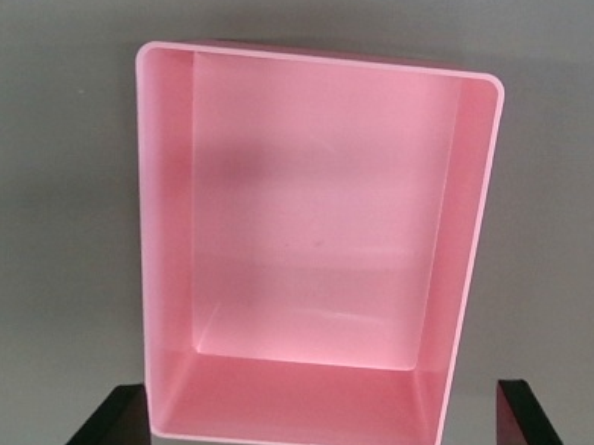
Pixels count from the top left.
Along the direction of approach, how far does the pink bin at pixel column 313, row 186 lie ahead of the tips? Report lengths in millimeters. 355 mm
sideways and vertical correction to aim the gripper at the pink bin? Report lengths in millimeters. left 28 mm / up 11 mm
